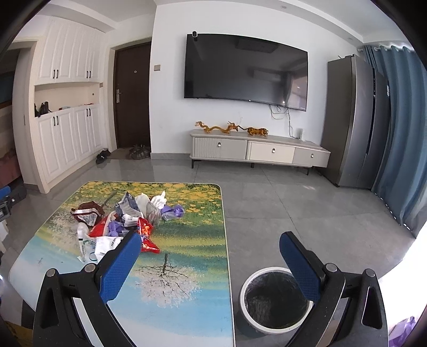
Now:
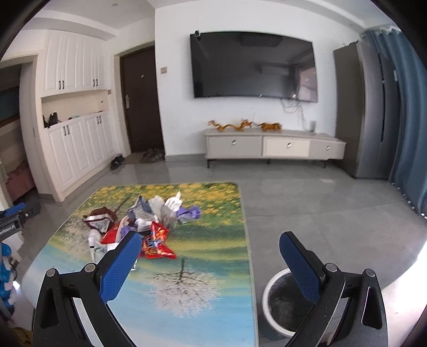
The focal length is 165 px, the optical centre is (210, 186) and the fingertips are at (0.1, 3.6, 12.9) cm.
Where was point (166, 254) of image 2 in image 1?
[151, 248]
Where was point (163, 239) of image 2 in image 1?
[147, 234]
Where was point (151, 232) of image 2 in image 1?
[137, 228]
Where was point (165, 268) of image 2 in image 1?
[149, 261]
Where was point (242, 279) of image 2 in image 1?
[221, 274]
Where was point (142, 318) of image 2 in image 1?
[128, 308]
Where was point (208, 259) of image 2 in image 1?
[189, 254]
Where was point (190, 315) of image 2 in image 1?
[173, 305]
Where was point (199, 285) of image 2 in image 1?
[181, 278]
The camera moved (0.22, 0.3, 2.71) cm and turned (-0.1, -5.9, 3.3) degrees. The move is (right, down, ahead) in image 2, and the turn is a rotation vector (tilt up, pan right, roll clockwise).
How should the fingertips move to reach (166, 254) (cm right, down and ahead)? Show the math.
Same point in image 1: (151, 248)
Lens distortion: too large to triangulate
Depth: about 29.8 cm
Right of the camera: about -8.7 cm
Down from the camera: about 13.5 cm
From the fingertips = (right, down, depth) - fingertips = (-8.7, 13.5, 29.8) - (0.1, 3.6, 12.9) = (-8.8, 9.9, 16.9) cm
Between the fingers? no
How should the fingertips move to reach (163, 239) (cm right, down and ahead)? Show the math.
Same point in image 1: (147, 234)
Lens distortion: small
Without the rotation = (147, 234) rotated by (0.1, 5.9, -3.3) degrees = (169, 235)
Parallax in x = 169 - 163 = 6 px, too small to triangulate
Depth: about 32.5 cm
Right of the camera: about -10.0 cm
Down from the camera: about 11.2 cm
From the fingertips = (right, down, depth) - fingertips = (-10.0, 11.2, 32.5) - (0.1, 3.6, 12.9) = (-10.1, 7.6, 19.6) cm
Between the fingers? no
